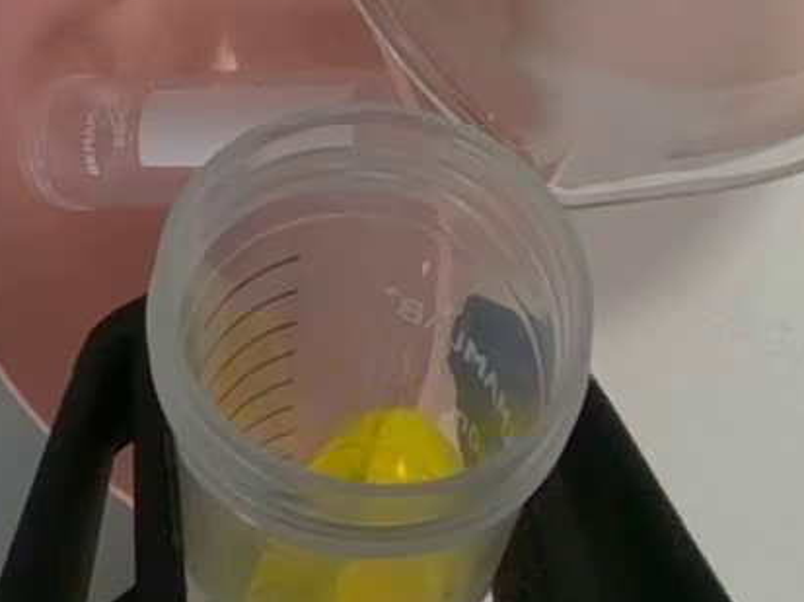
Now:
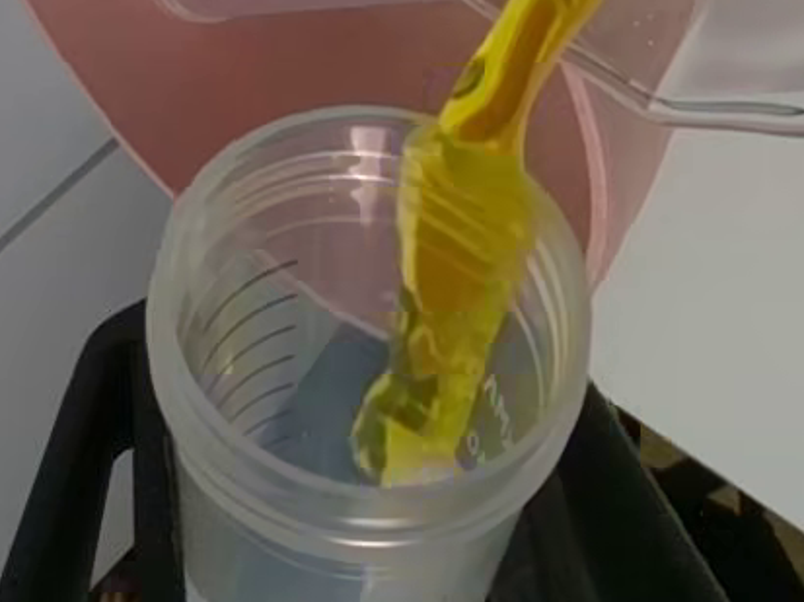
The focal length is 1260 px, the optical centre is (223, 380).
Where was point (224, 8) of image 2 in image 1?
[92, 194]
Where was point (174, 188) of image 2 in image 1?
[1, 357]
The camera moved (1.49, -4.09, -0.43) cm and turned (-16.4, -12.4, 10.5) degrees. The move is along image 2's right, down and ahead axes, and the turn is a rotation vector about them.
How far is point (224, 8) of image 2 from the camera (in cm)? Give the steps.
In image 1: (92, 194)
Lens distortion: small
Without the rotation = (92, 194) rotated by (16.4, 12.4, -10.5) degrees = (297, -196)
Parallax in y = -196 - 8 = -204 px
Pixels from centre = -196 - 380 = -576 px
Depth = (focal length * move down - pixels from centre * move ahead) / parallax = (1260 * (-4.09) - (-576) * (-0.43)) / (-204) = (-5153.4 - 247.68) / (-204) = -5401.08 / (-204) = 26.5 cm
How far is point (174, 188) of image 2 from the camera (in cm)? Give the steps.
In image 1: (1, 357)
Lens distortion: small
Without the rotation = (1, 357) rotated by (16.4, 12.4, -10.5) degrees = (238, 6)
Parallax in y = 6 - 188 = -182 px
Pixels from centre = 6 - 380 = -374 px
Depth = (focal length * move down - pixels from centre * move ahead) / parallax = (1260 * (-4.09) - (-374) * (-0.43)) / (-182) = (-5153.4 - 160.82) / (-182) = -5314.22 / (-182) = 29.2 cm
